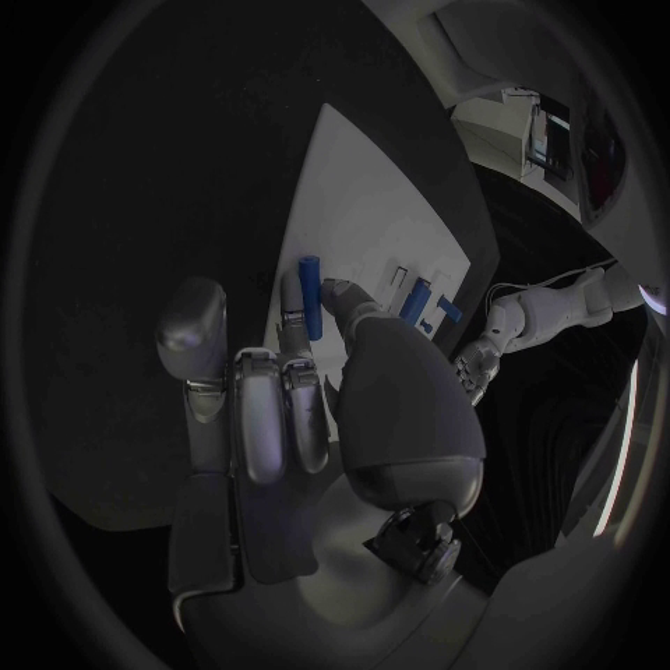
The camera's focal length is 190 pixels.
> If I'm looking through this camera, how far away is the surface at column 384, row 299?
19.8 cm
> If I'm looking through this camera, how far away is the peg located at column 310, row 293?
13.5 cm
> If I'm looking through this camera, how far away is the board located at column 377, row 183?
13.1 cm
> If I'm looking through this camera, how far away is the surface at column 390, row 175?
13.3 cm
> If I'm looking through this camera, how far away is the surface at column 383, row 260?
17.8 cm
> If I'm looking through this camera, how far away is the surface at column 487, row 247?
35.4 cm
